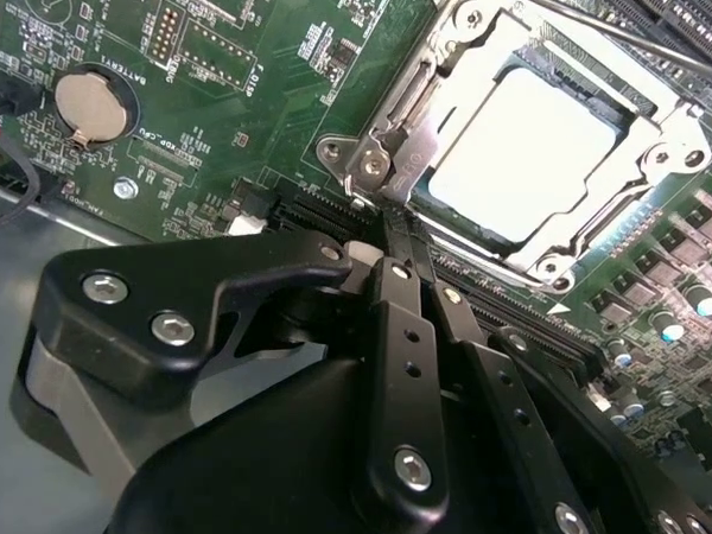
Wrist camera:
Camera distance of pixel (356, 439)?
1) 2.7 inches
2) 4.4 inches
Answer:
1
How far off is pixel (634, 516) from whoever took this picture?
1) 16.7 inches
2) 3.1 inches
3) 5.4 inches
4) 9.5 inches
Answer:
2
Pixel (705, 430) or pixel (296, 88), which one's closer?
1) pixel (296, 88)
2) pixel (705, 430)
Answer:
1
whats closer to the camera pixel (585, 61) or pixel (662, 198)
1) pixel (585, 61)
2) pixel (662, 198)
Answer:
1
So how far is pixel (705, 430) from pixel (229, 81)?
1) 9.0 inches
2) 4.7 inches
3) 17.1 inches
4) 32.6 inches
Answer:
1
Give me the depth of pixel (229, 81).
1) 5.3 inches
2) 2.9 inches
Answer:
1
How much is the distance from pixel (296, 88) to pixel (585, 61)?
1) 3.1 inches
2) 5.4 inches
3) 1.8 inches
Answer:
1
